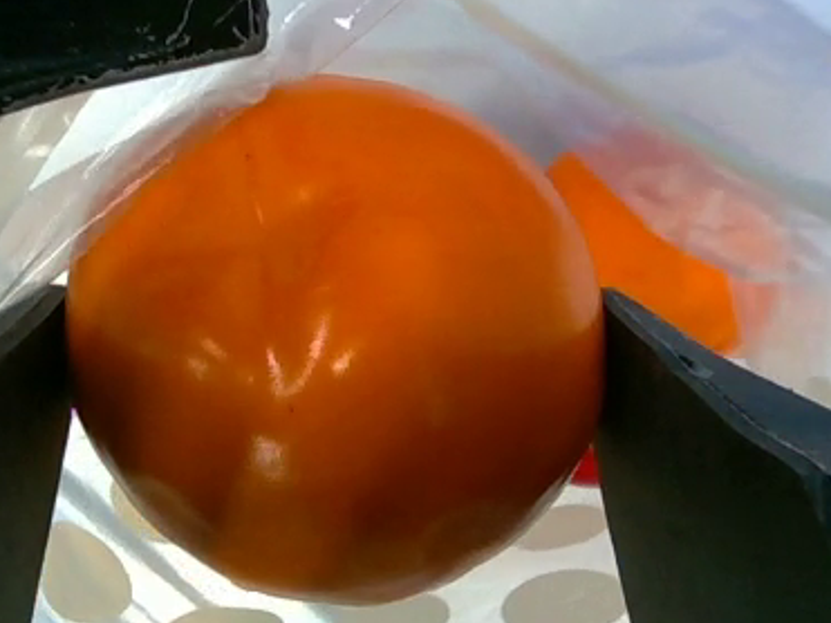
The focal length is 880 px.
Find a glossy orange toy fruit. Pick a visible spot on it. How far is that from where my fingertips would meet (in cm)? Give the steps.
Where the fingertips would meet: pixel (334, 306), depth ≈ 14.9 cm
Glossy orange toy fruit: pixel (334, 319), depth ≈ 10.3 cm
Forward = object depth - fingertip depth = 10.3 - 14.9 = -4.6 cm
Right of the fingertips ≈ 0.1 cm
Down from the fingertips ≈ -0.5 cm
Total distance = √(forward² + right² + down²) = √((-4.6)² + 0.1² + (-0.5)²) = 4.6 cm
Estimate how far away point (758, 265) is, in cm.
27.0
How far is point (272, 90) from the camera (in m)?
0.126
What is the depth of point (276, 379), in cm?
10.1
